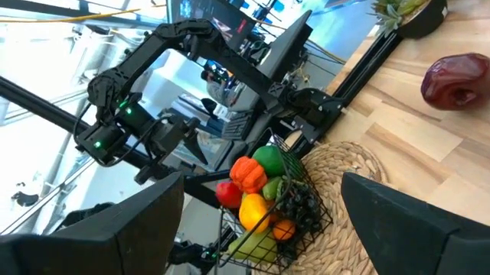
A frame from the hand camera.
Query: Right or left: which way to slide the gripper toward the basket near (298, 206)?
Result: right
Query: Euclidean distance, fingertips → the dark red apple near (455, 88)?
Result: Looks like 0.337 m.
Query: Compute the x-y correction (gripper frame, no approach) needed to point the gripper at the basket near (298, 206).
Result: Go 0.083 m to the right and 0.195 m down.
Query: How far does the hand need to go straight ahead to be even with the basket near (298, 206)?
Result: Still 0.254 m.
